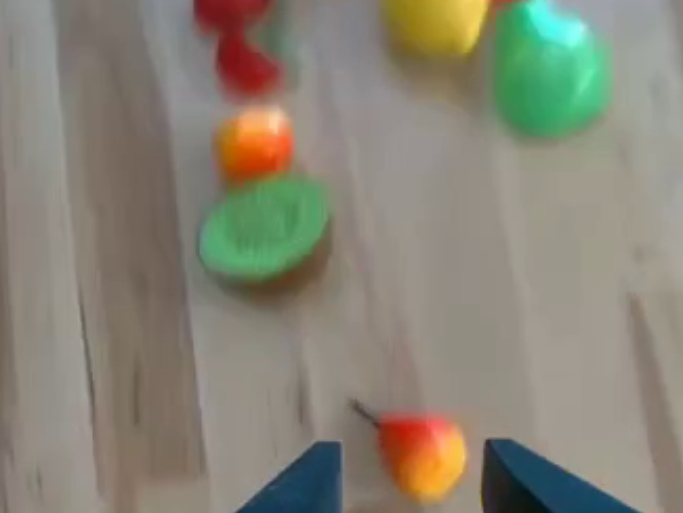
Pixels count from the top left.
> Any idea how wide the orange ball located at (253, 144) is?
Measured across, the orange ball located at (253, 144) comes to 1.2 in.
